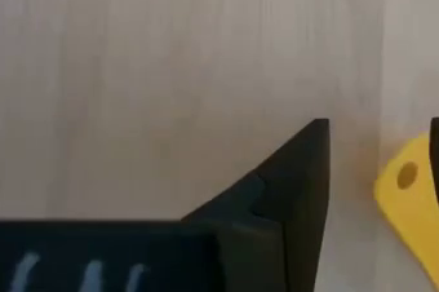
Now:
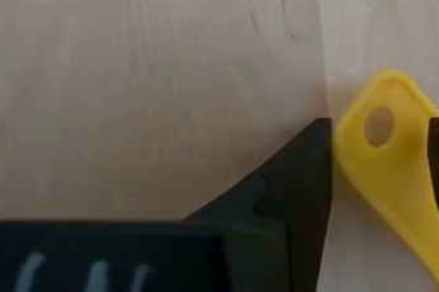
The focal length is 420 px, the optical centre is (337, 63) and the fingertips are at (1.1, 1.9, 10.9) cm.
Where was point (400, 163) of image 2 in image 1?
[425, 199]
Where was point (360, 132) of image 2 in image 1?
[395, 178]
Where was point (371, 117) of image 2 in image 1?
[404, 168]
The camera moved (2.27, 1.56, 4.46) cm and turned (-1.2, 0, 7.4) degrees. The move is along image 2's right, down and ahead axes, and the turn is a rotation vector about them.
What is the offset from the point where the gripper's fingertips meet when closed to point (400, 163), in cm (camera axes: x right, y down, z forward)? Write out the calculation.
Same point in image 1: (425, 199)
Lens distortion: small
With the camera's turn undone = (425, 199) rotated by (1.2, 0, -7.4) degrees = (441, 177)
Disparity in x = 441 - 400 = 41 px
Pixels from centre = 441 - 337 = 104 px
Depth = (focal length * move right - pixels from centre * move ahead) / disparity = (420 * 2.27 - 104 * 4.46) / 41 = (953.4 - 463.84) / 41 = 489.56 / 41 = 11.9 cm
Right of the camera = (x - centre x) * depth / focal length = (400 - 337) * 11.9 / 420 = 1.8 cm
Down from the camera = (y - centre y) * depth / focal length = (163 - 63) * 11.9 / 420 = 2.8 cm
Offset = (right, down, depth) - fingertips = (1.8, 2.8, 11.9) - (1.1, 1.9, 10.9) = (0.7, 0.9, 1.0) cm
If I closed now, would that point be between the fingertips? maybe
